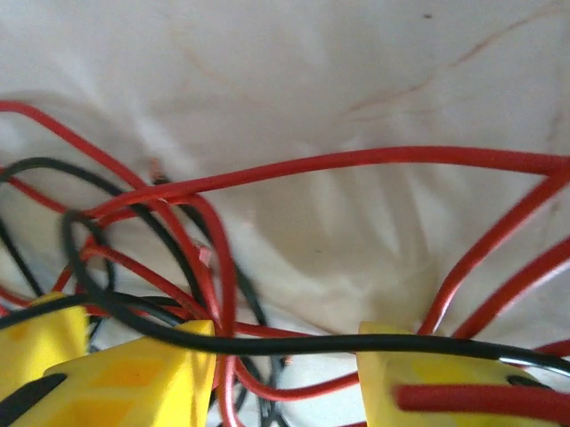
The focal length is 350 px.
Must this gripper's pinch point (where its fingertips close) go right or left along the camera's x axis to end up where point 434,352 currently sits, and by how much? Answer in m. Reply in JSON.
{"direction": "right", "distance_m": 0.030}

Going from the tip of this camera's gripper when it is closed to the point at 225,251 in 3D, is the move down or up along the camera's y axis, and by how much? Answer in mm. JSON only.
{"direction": "up", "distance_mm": 24}

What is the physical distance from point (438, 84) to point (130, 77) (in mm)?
70

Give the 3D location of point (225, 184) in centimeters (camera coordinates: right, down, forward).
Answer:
(-1.5, -0.7, 8.8)

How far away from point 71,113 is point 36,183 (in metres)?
0.035

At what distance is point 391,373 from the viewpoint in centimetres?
6.7

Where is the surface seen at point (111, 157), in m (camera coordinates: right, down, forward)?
(-0.048, -0.016, 0.098)

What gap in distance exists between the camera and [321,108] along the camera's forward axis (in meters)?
0.073

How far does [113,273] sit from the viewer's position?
125 mm

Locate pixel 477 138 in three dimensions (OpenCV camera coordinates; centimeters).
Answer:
(3.7, -1.4, 6.7)

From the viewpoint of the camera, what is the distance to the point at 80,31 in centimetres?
8.3

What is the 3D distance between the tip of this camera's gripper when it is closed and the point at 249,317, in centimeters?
2.0

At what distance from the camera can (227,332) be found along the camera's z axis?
0.099 metres

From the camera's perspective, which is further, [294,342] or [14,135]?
[14,135]

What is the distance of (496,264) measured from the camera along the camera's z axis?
7.7 cm

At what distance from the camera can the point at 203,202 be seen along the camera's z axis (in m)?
0.090

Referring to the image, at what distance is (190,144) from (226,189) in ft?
0.047

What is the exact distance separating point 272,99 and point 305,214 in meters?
0.029

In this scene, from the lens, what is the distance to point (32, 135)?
0.105 metres

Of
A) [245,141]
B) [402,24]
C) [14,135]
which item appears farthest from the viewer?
[14,135]

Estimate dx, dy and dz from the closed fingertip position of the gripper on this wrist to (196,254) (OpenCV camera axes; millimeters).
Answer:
(-26, -22, 6)

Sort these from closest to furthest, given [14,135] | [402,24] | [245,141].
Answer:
1. [402,24]
2. [245,141]
3. [14,135]

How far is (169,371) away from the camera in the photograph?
65 millimetres

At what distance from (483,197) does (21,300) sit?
0.183m

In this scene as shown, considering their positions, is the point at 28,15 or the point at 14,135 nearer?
the point at 28,15

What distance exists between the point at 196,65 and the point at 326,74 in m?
0.030
